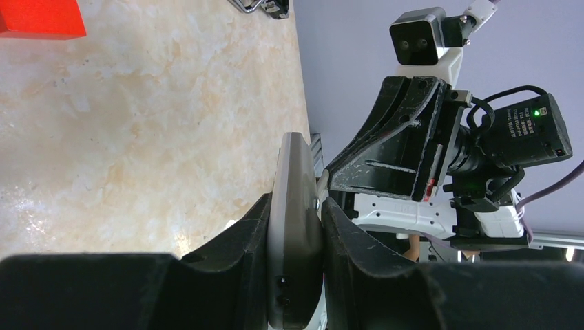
What's the camera's distance to pixel [102, 36], in centimetres?
26.0 cm
What's the camera depth reading for pixel [127, 48], in centimetres?
28.4 cm
What's nearer the camera in this picture, pixel [91, 210] or pixel [67, 34]?
pixel [67, 34]
Pixel [419, 107] — depth, in centimetres?
23.0 cm
Give me the depth of pixel [58, 96]. Use centimetres.
22.8 cm
depth of pixel [32, 199]
Use centimetres.
21.3 cm
